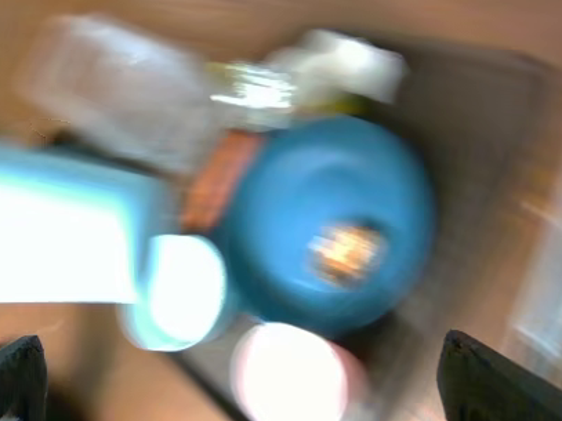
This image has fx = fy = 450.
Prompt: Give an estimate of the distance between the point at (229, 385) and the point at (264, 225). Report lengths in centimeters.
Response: 16.7 cm

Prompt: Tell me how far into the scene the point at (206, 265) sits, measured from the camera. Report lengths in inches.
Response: 19.0 in

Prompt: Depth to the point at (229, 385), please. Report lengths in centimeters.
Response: 45.1 cm

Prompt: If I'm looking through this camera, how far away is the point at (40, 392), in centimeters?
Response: 8.7 cm

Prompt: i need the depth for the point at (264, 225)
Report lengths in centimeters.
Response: 47.7 cm

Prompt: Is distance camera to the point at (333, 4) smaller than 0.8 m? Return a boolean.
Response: true

